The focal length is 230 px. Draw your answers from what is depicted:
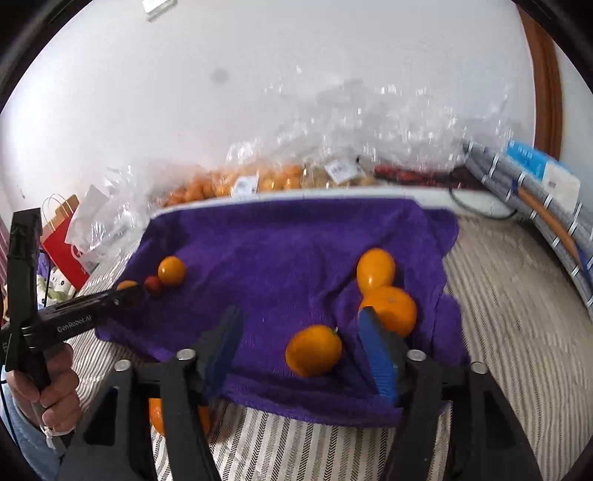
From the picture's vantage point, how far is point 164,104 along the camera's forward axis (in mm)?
362

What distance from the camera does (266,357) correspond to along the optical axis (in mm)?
154

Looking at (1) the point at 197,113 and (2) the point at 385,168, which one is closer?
(2) the point at 385,168

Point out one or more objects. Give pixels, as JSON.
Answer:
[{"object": "red paper bag", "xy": [63, 244]}]

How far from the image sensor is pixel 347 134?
1.045ft

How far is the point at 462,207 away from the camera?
217 millimetres

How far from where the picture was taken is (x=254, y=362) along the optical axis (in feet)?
0.498

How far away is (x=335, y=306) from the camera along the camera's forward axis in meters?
0.175

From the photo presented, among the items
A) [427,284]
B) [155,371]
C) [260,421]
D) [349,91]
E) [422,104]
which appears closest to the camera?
[155,371]

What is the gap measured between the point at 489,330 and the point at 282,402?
0.164 metres

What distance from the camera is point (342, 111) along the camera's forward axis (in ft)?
1.053

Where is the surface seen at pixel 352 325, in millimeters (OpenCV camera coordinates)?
(37, 53, 155)

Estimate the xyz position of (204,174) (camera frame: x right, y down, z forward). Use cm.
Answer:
(-20.2, -16.3, 42.9)

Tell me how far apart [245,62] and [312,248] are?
372 millimetres

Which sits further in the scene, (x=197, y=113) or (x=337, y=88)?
(x=197, y=113)

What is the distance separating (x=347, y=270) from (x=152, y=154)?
54.8 centimetres

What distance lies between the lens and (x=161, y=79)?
322 millimetres

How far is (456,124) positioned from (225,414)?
0.444 metres
